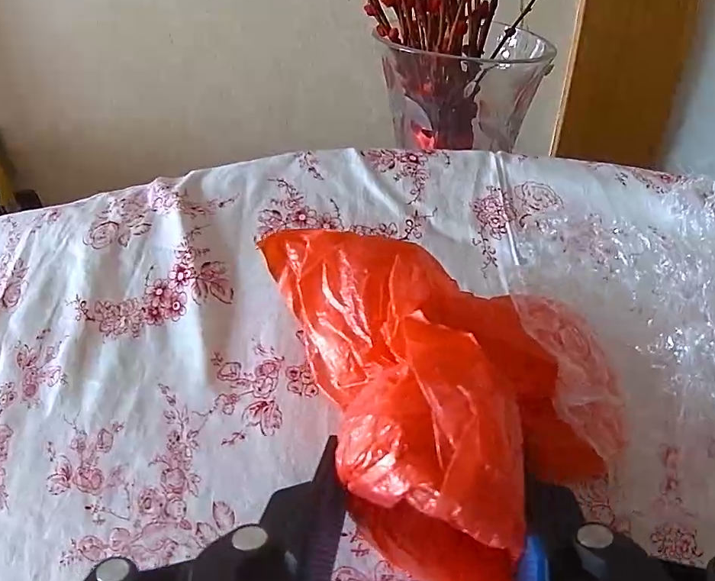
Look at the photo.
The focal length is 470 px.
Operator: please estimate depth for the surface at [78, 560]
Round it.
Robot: 11 cm
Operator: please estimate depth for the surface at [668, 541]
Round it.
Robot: 10 cm
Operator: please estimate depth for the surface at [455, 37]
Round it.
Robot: 28 cm
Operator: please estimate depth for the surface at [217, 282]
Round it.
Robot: 17 cm
